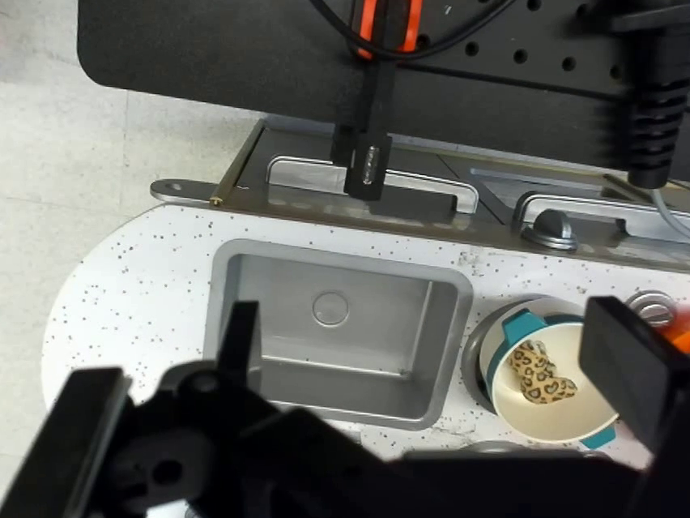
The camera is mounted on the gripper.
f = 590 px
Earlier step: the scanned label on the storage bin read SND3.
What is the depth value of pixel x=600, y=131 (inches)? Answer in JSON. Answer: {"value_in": 14.0}
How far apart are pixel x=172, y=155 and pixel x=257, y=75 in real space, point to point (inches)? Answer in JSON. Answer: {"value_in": 35.0}
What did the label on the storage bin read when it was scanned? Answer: It read SND3.
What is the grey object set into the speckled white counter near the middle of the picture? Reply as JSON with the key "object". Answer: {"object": "sink"}
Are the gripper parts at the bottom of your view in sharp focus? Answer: No, the dark gripper parts at the bottom look blurry.
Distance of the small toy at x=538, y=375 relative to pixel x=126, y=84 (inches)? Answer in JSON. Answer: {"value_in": 17.9}
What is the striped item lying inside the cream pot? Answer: The item in the pot isn't striped; it has a leopard-style spotted pattern.
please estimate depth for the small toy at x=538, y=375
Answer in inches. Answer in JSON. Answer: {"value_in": 23.1}
